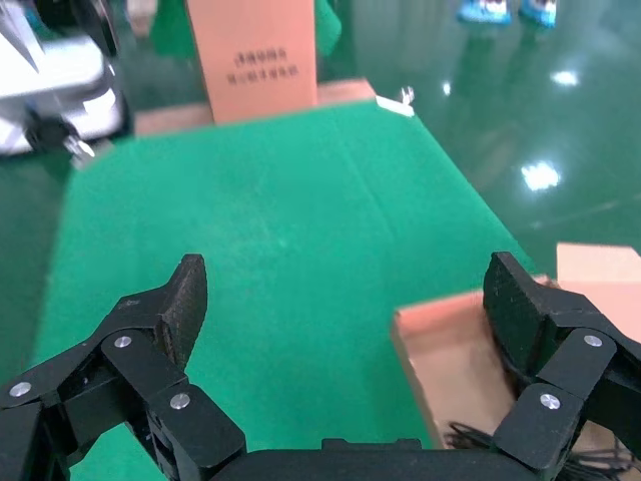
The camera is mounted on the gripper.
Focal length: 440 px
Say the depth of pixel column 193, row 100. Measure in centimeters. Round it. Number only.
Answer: 215
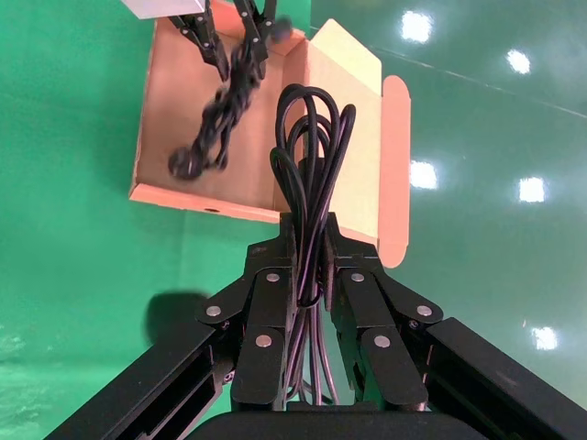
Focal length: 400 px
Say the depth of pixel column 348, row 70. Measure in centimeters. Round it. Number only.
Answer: 57
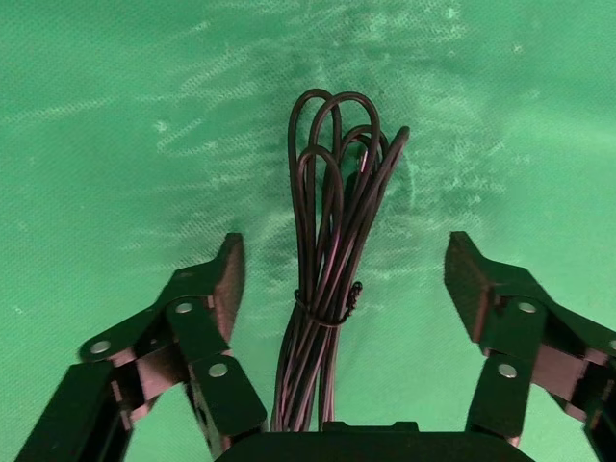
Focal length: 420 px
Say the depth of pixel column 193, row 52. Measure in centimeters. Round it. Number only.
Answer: 14
